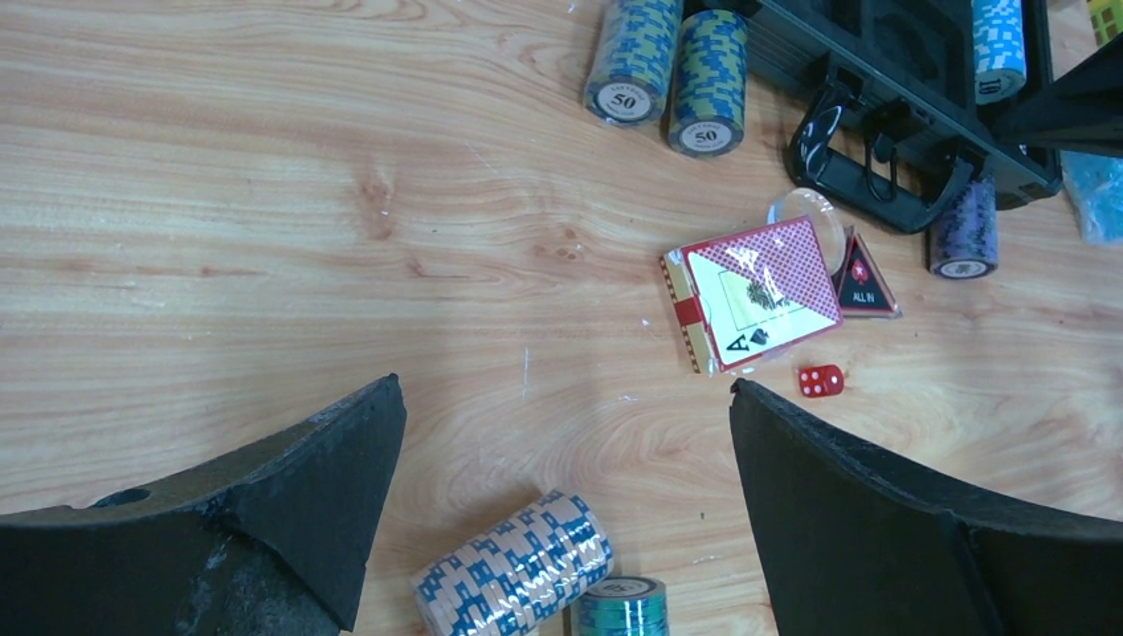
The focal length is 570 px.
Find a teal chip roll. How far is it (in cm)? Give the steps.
Position in the image: (633, 65)
Opposite edges: (596, 53), (671, 66)
Size in the image = sqrt((671 - 596)^2 + (66 - 53)^2) = 76 px
Actual size ≈ 3.8 cm
Depth = focal length * actual size / size in the image = 570 * 3.8 / 76 = 28.5 cm
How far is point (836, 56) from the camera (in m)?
0.323
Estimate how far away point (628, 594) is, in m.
0.225
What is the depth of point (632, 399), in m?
0.280
